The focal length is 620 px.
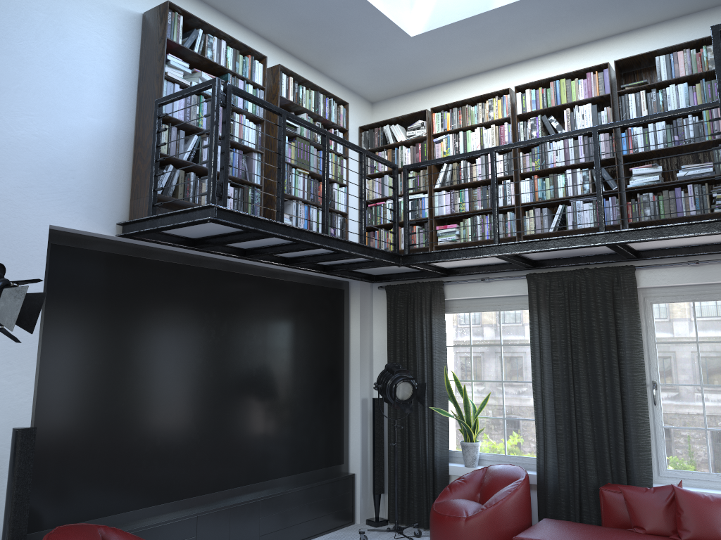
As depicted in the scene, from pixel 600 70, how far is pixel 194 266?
12.8 ft

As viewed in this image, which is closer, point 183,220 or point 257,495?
point 183,220

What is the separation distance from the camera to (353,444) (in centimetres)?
637

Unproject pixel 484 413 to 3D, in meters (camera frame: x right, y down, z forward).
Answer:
(1.20, 1.63, 6.04)

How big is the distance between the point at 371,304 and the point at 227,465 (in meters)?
2.39

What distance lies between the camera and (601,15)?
5384 millimetres

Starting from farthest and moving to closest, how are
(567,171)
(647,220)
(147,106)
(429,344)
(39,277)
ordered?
(429,344)
(567,171)
(647,220)
(147,106)
(39,277)

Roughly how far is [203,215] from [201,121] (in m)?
1.14

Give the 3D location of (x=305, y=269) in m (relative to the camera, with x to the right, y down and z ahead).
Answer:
(-0.52, 0.23, 5.82)

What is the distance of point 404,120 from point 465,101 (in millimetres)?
762

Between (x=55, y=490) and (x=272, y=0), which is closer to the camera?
(x=55, y=490)

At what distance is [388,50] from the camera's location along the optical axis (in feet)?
19.7

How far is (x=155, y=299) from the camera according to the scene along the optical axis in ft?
15.2

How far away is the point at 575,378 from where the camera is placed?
17.7ft

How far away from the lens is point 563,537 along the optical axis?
441 cm

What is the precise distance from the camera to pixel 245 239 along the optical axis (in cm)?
444

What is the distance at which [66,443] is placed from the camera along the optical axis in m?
3.96

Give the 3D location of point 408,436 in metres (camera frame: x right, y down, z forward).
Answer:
(0.47, 1.90, 6.18)

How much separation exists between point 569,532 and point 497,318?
2.11 m

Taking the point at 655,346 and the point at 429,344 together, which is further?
the point at 429,344

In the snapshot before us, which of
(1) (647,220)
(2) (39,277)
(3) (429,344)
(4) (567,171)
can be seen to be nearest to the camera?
(2) (39,277)

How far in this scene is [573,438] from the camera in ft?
17.3

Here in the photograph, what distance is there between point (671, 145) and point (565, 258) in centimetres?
128
